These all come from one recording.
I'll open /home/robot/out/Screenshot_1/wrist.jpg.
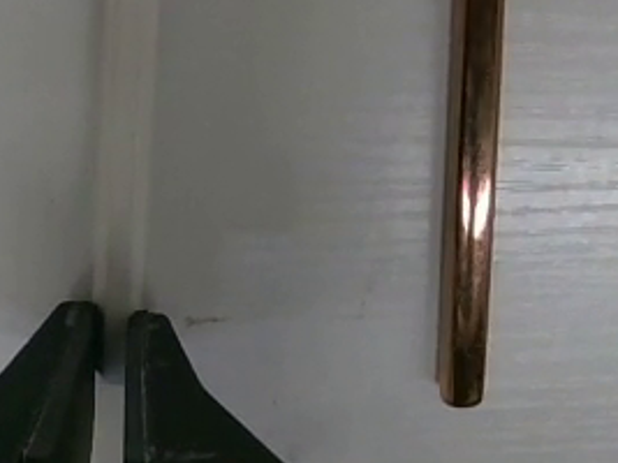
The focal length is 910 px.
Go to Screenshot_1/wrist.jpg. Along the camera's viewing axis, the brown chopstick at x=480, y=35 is 13.2 centimeters out.
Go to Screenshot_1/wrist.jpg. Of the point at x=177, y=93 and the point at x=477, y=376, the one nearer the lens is the point at x=177, y=93.
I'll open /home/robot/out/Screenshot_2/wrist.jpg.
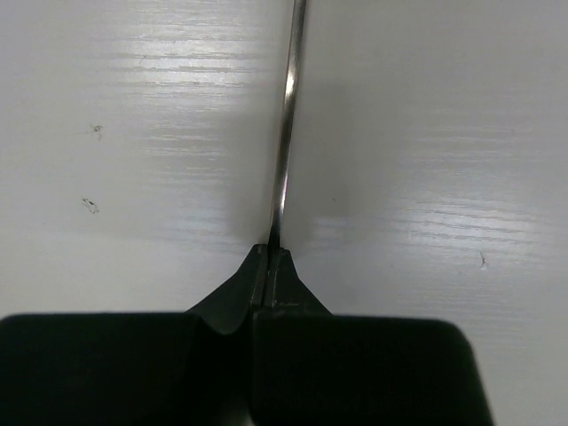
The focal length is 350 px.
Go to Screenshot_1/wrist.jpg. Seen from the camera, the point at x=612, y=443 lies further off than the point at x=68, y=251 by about 4.2 centimeters.
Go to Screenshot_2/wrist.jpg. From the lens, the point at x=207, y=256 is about 15.4 centimeters away.
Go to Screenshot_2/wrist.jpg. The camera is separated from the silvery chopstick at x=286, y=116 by 12.5 centimeters.
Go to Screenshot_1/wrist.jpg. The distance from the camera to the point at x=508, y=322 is 16.3 centimeters.
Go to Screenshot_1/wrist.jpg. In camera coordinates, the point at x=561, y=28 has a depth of 13.7 centimeters.
